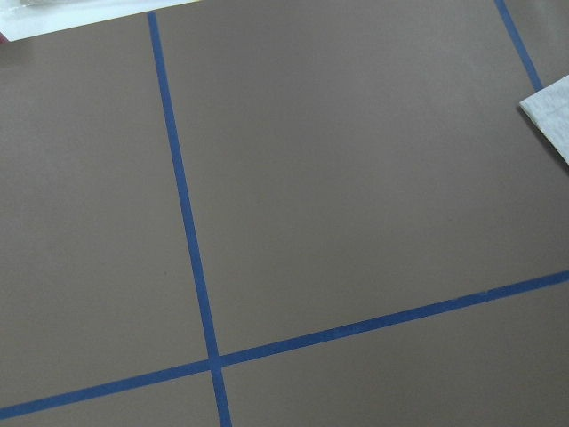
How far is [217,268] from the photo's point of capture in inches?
17.24

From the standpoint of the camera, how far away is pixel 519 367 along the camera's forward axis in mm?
399

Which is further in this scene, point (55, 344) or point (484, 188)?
point (484, 188)

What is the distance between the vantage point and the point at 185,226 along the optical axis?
44.9 centimetres

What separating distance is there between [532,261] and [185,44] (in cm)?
46.9

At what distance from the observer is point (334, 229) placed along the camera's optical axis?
0.446 metres

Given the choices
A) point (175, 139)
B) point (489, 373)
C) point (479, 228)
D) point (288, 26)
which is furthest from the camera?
point (288, 26)

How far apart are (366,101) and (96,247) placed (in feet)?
1.141

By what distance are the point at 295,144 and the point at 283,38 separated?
0.146m

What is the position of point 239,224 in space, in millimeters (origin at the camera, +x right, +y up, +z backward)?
(-50, -9, -451)

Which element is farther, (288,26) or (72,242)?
(288,26)

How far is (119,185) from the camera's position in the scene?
46.8 cm

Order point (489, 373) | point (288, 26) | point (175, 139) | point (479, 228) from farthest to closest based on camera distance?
1. point (288, 26)
2. point (175, 139)
3. point (479, 228)
4. point (489, 373)

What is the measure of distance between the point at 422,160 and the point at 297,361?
0.257 m

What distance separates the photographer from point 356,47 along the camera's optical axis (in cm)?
51.1

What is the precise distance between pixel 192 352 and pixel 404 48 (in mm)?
428

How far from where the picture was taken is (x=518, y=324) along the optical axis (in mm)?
410

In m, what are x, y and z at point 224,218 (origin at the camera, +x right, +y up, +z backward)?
(-0.066, -0.003, -0.454)

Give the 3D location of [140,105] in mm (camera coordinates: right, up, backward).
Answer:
(-173, 133, -496)

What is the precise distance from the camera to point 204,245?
0.445m

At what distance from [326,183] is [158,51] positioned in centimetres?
26.6

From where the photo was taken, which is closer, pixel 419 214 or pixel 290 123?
pixel 419 214

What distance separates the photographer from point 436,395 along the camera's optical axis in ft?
1.300
